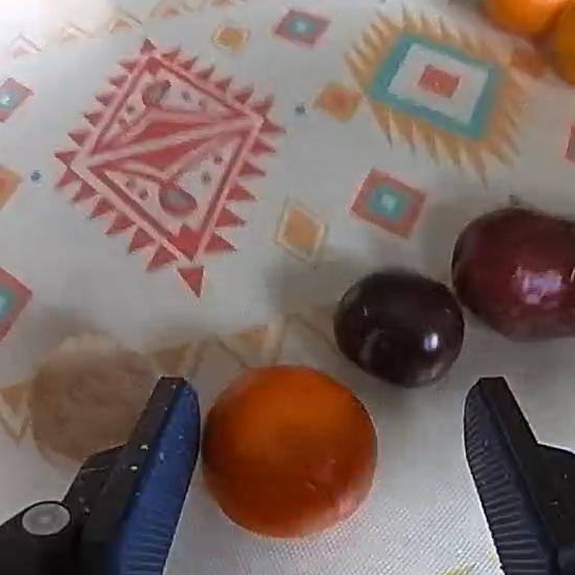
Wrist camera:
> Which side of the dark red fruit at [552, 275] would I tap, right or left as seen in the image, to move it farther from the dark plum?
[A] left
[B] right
[A]
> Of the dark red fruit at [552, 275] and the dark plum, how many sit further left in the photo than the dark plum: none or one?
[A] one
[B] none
[B]
